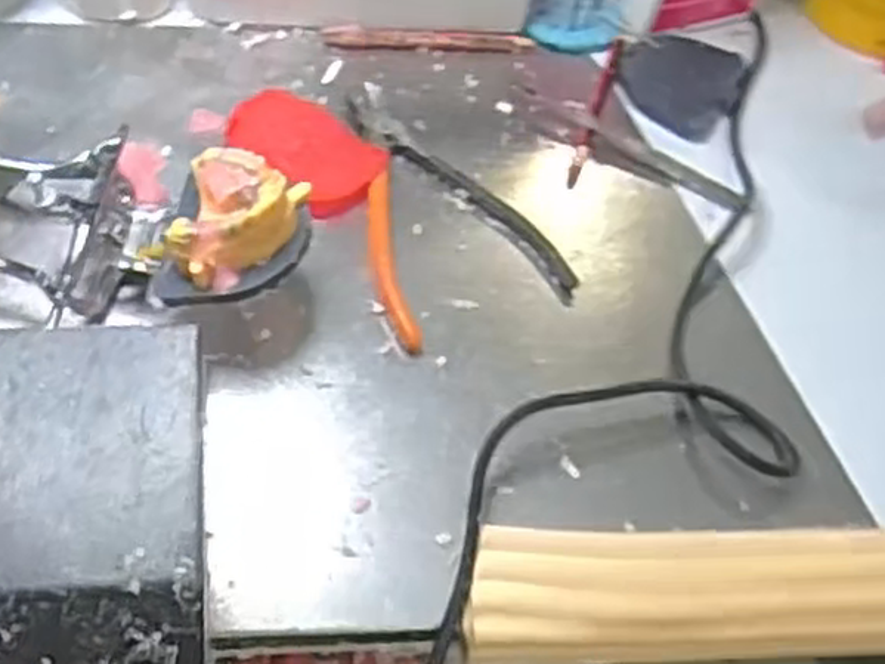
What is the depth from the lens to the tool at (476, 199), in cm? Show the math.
Edges: (348, 96), (576, 287)
Real size parallel to the image plane ≈ 14.6 cm
Size in the image = √((576 - 348)² + (287 - 96)²) = 297 px
Focal length ≈ 1060 px
Distance = focal length · real size / size in the image = 1060 · 14.6 / 297 = 52.1 cm
